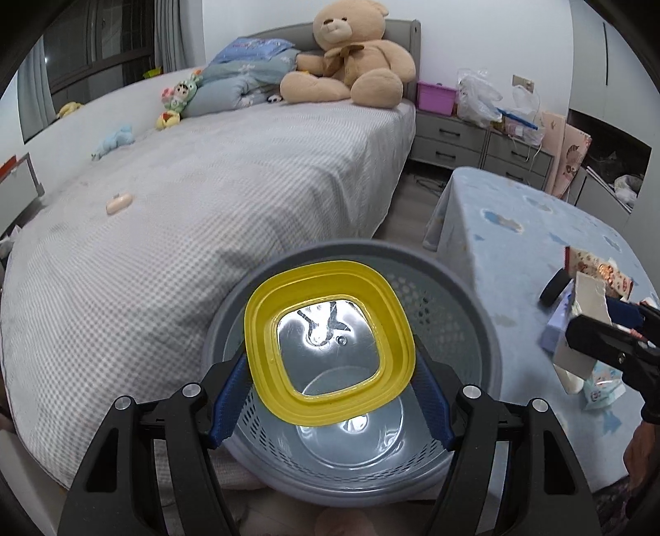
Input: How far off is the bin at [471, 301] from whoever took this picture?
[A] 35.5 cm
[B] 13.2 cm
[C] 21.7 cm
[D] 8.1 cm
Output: C
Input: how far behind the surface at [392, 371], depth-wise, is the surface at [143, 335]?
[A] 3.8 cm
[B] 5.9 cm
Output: B
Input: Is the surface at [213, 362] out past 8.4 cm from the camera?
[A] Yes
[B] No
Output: A
